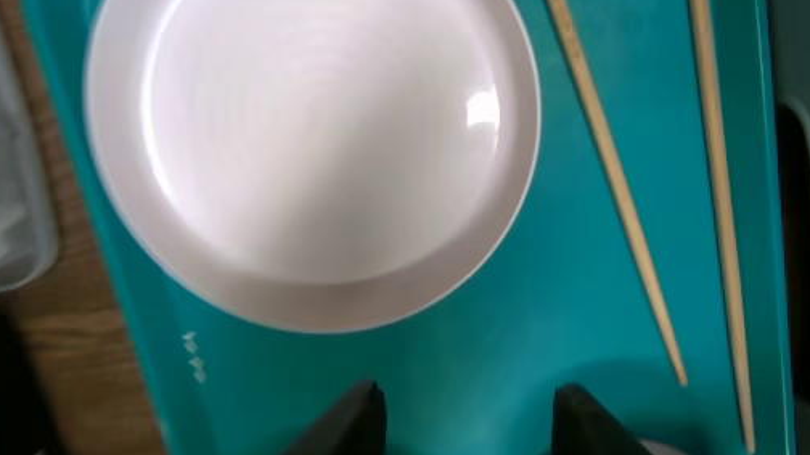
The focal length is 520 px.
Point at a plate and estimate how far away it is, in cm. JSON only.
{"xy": [314, 92], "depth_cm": 23.2}
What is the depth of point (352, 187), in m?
0.241
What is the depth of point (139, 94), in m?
0.224
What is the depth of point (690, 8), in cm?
23.0
